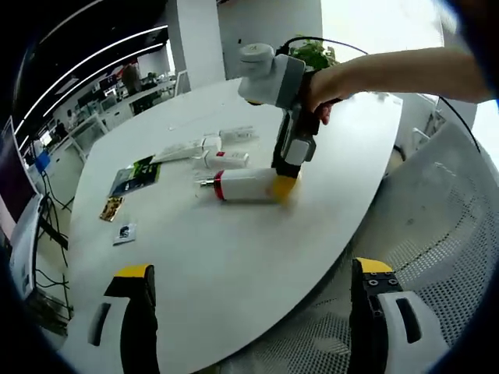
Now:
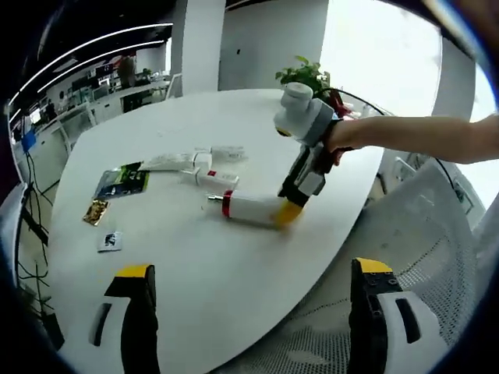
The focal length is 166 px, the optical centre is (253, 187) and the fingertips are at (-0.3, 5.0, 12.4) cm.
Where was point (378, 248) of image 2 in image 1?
[404, 225]
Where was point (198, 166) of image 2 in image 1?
[206, 149]
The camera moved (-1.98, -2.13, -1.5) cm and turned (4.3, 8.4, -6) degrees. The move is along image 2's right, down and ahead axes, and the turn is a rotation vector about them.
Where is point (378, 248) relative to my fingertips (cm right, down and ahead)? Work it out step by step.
In image 1: (404, 225)
Lens distortion: too large to triangulate
Depth by eye ≈ 18.0 cm
Right of the camera ≈ 18.6 cm
Down from the camera ≈ 9.1 cm
Offset = (right, down, depth) - fingertips = (18.6, 9.1, 18.0) - (-0.3, 5.0, 12.4) = (18.9, 4.1, 5.6) cm
Is that point where the fingertips would close? no
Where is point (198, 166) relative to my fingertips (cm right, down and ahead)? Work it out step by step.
In image 1: (206, 149)
Lens distortion: too large to triangulate
Depth by eye ≈ 34.1 cm
Right of the camera ≈ -11.8 cm
Down from the camera ≈ -4.5 cm
Offset = (right, down, depth) - fingertips = (-11.8, -4.5, 34.1) - (-0.3, 5.0, 12.4) = (-11.5, -9.5, 21.7) cm
Is that point where the fingertips would close? no
